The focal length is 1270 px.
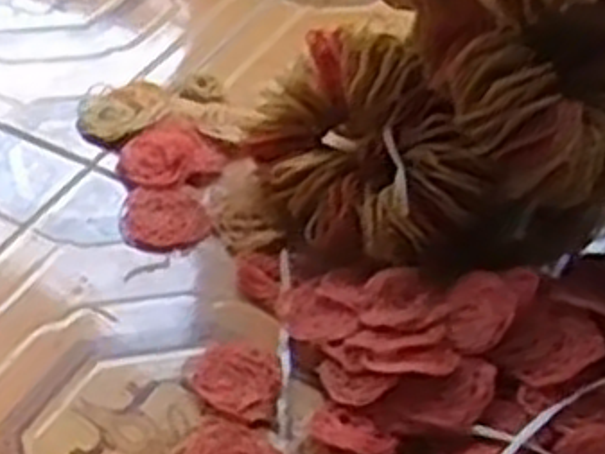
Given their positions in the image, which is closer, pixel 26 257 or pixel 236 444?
pixel 236 444

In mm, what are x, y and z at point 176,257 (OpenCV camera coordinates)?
(-87, 21, 875)

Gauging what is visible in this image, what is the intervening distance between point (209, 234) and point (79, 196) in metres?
0.099

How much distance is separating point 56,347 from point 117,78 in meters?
0.309

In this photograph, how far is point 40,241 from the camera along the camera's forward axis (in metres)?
0.864

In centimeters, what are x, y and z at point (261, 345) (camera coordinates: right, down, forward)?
(-2.7, 7.5, 81.1)

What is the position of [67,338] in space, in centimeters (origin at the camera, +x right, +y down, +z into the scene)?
(-15.0, 7.1, 80.2)

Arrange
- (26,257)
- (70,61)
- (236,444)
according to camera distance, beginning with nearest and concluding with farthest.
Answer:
1. (236,444)
2. (26,257)
3. (70,61)

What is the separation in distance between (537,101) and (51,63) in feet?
1.382

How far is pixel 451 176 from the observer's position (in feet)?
2.770

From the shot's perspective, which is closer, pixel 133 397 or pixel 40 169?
pixel 133 397

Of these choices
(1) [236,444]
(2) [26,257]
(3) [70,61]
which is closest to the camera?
(1) [236,444]

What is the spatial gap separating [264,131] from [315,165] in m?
0.058

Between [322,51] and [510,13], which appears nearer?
[510,13]

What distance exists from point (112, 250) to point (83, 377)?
0.397 feet

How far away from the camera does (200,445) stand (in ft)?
2.430

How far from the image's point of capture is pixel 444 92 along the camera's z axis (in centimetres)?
84.7

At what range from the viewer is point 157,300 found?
84.3 cm

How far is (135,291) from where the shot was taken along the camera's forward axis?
2.779 ft

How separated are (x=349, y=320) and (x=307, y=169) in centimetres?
12.4

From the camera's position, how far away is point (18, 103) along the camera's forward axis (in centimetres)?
98.6

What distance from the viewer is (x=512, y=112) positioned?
804 mm

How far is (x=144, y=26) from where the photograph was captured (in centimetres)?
114.5
